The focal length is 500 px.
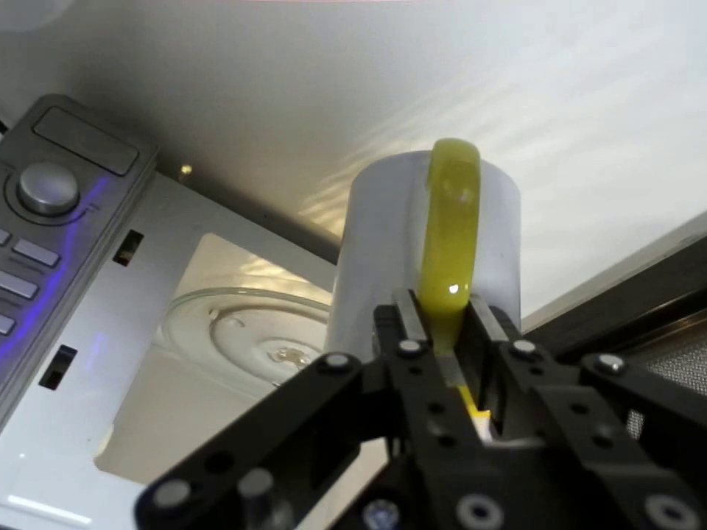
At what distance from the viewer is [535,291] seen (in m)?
0.422

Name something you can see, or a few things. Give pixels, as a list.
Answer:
- glass turntable [249,322]
- pale mug [383,242]

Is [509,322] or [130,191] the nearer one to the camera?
[509,322]

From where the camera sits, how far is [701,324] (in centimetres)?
32.3

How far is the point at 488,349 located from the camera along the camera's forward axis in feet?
0.446

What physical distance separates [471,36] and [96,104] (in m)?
0.258

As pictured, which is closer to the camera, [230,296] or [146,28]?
[146,28]

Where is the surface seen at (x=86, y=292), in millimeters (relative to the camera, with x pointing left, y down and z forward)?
(166, 17, 309)

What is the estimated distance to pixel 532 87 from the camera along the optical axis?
0.920 ft

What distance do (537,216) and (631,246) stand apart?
7.1 cm

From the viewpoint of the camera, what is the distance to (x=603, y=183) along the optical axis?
323mm

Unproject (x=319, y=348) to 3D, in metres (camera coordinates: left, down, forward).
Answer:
(0.033, 0.079, 0.477)

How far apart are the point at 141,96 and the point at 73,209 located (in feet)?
0.302

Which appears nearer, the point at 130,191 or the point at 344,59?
the point at 344,59

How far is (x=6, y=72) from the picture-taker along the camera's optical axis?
1.122 ft

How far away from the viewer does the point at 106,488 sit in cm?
27.1

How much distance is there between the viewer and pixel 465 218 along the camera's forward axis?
0.516 ft

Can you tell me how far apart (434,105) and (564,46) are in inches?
2.90
